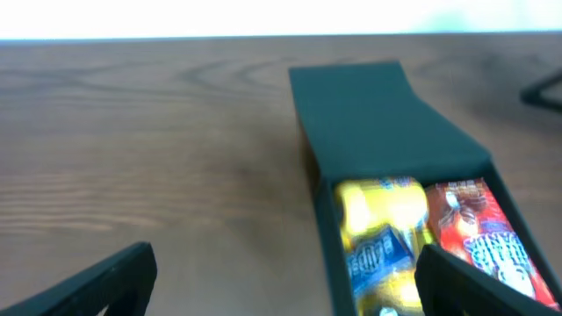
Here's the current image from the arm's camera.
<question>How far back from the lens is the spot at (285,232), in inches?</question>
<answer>About 13.9 in from the camera.</answer>
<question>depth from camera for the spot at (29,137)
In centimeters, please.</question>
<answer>Somewhere near 40.3 cm.</answer>
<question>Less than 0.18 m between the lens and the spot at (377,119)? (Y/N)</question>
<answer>N.</answer>
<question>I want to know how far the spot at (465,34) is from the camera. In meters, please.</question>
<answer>Somewhere near 0.553 m.</answer>
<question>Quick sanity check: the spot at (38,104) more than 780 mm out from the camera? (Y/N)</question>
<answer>N.</answer>
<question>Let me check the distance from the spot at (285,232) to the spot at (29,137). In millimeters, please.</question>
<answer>Estimated: 389 mm.</answer>
